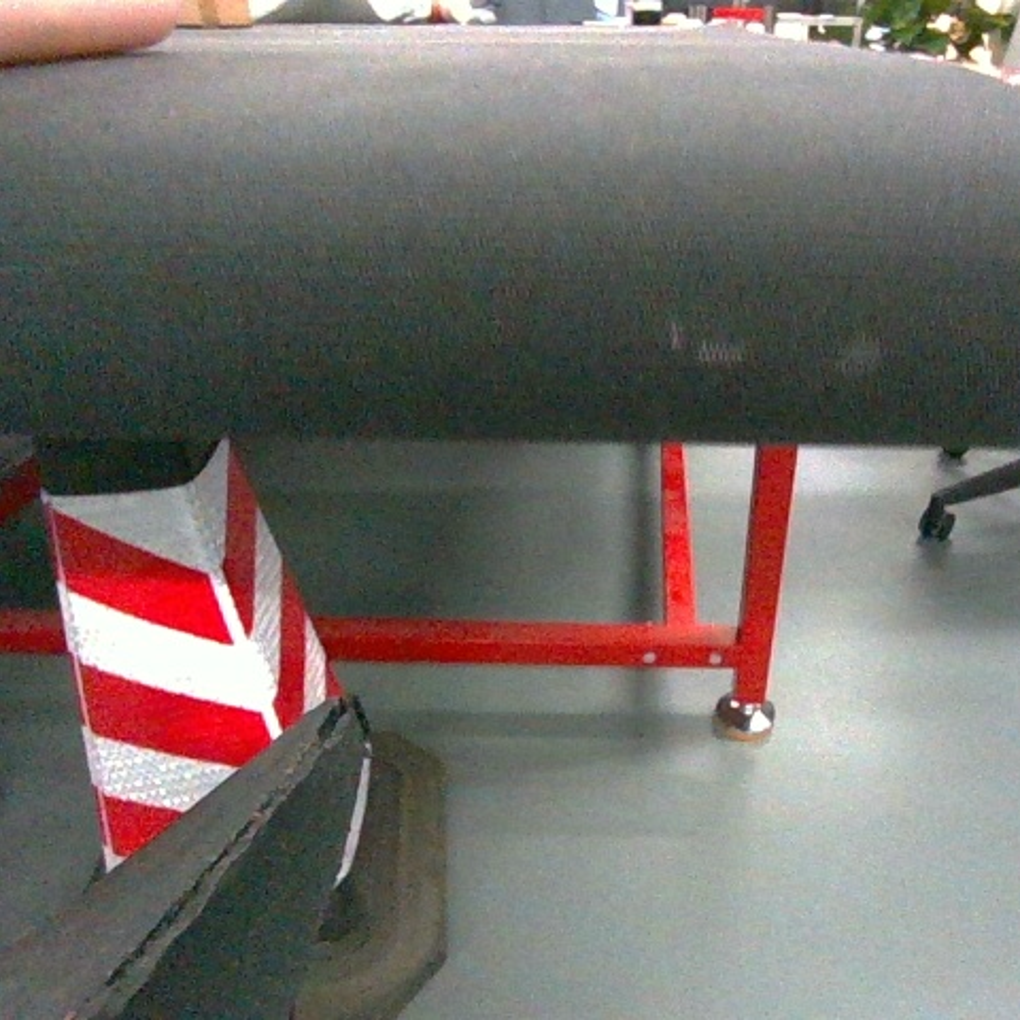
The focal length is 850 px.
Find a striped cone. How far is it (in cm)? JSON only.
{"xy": [192, 638], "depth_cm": 67.5}
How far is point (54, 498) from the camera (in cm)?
61.2
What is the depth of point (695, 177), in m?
0.204
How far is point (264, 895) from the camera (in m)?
0.081
